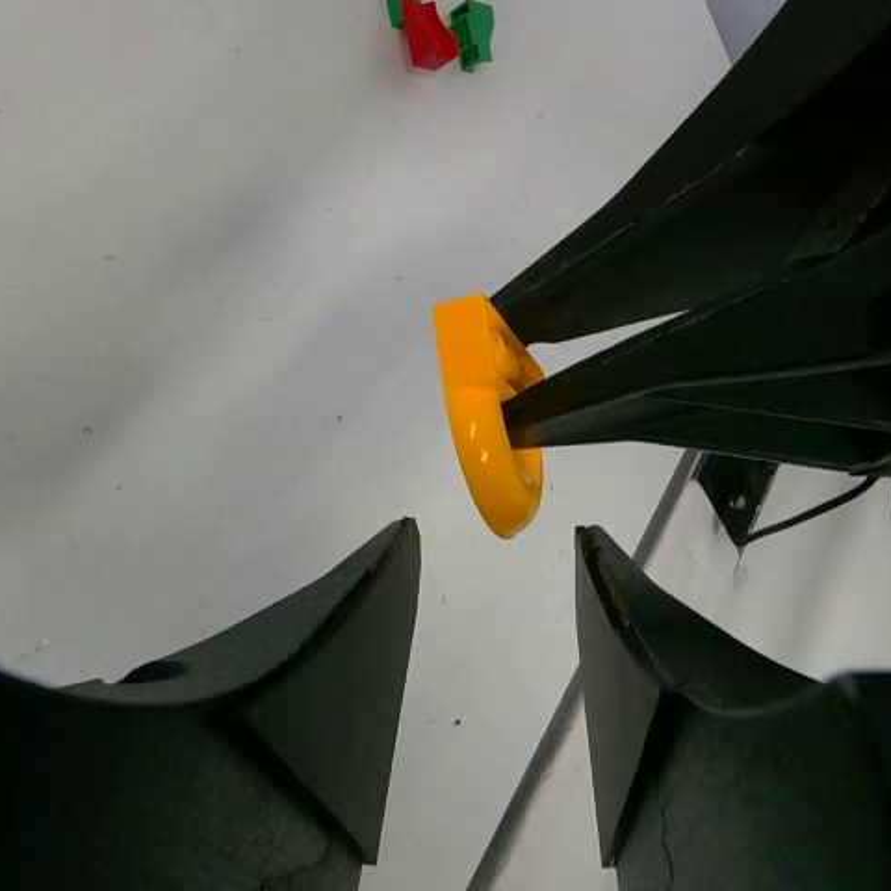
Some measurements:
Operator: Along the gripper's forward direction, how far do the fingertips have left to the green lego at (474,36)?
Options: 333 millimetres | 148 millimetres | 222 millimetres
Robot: 333 millimetres
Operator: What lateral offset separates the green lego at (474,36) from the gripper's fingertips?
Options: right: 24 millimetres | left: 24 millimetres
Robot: left: 24 millimetres
